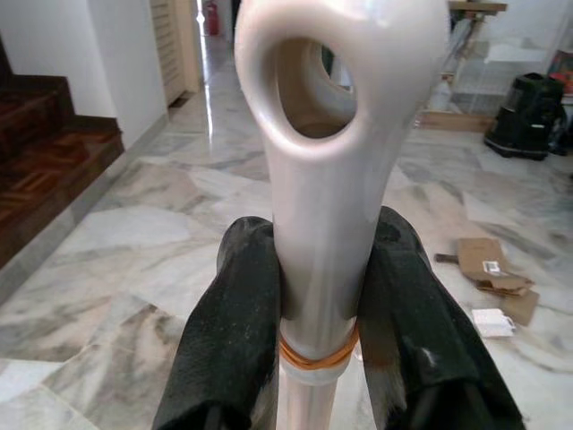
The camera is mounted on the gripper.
<question>How far away from the viewer does the point at (163, 288) sit, in millimetres?</question>
<answer>1090</answer>
<question>Estimate how far from the lens the point at (172, 294) is. Answer in millimetres.</question>
<answer>1075</answer>
<question>Please give distance of the point at (363, 282) from the point at (14, 298). Answer in millimetres.</question>
<answer>1272</answer>
<question>Which object has the greater depth, the point at (14, 298) or the point at (368, 305)?</question>
<answer>point at (14, 298)</answer>
<question>Is the point at (315, 86) nearer to the point the photo was taken from than the point at (363, 282)?</question>
<answer>Yep.</answer>
